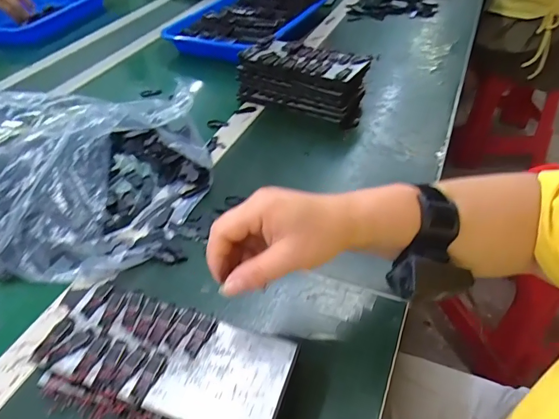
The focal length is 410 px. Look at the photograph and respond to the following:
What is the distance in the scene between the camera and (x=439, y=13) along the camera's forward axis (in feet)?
3.15

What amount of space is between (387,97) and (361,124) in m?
0.10

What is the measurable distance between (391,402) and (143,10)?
4.198 feet

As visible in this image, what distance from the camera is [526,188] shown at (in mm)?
349

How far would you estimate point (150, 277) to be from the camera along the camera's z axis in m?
0.44

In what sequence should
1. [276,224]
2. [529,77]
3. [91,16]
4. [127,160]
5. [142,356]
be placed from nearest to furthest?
[276,224]
[142,356]
[127,160]
[91,16]
[529,77]

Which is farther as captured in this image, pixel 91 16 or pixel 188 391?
pixel 91 16

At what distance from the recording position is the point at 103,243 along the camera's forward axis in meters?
0.46

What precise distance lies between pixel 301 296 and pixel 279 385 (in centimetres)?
12.6

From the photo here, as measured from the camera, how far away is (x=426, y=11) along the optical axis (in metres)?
0.97

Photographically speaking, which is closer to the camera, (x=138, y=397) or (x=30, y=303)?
(x=138, y=397)

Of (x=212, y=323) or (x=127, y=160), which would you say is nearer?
(x=212, y=323)

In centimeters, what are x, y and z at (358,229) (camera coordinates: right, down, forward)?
(6.0, 1.5, 30.7)

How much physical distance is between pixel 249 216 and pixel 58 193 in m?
0.26

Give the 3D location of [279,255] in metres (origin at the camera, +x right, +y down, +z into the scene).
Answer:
(0.000, 0.032, 0.284)

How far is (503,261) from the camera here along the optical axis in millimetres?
360

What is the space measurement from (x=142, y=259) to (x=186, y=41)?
585 mm

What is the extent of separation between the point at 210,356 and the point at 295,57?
1.620 feet

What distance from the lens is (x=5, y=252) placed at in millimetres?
436

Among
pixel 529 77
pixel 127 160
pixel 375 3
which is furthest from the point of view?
pixel 529 77

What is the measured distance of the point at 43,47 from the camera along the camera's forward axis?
3.845ft

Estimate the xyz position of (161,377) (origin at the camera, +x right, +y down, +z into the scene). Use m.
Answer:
(-0.089, 0.127, 0.307)

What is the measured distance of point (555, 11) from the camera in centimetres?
121.4
